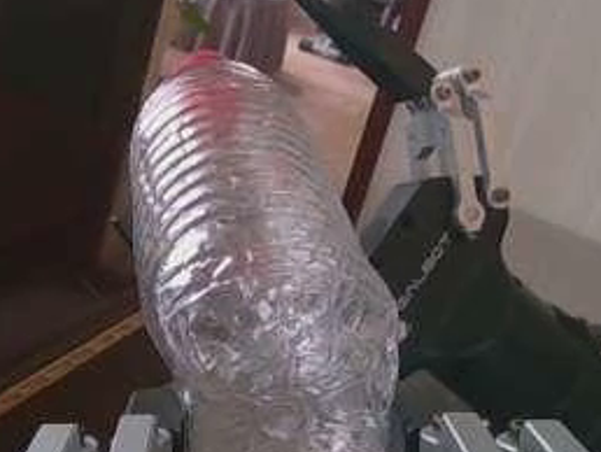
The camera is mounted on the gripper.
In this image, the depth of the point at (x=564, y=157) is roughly 2.42 m.
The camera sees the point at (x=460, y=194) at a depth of 0.35 m.
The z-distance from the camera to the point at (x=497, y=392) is 0.36 m.
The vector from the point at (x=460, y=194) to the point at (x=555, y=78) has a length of 2.14 m.
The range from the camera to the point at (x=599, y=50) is 2.32 m.
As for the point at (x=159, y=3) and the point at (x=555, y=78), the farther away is the point at (x=159, y=3).
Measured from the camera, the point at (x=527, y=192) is 2.47 m away.
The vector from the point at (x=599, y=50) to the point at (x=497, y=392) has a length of 2.13 m.
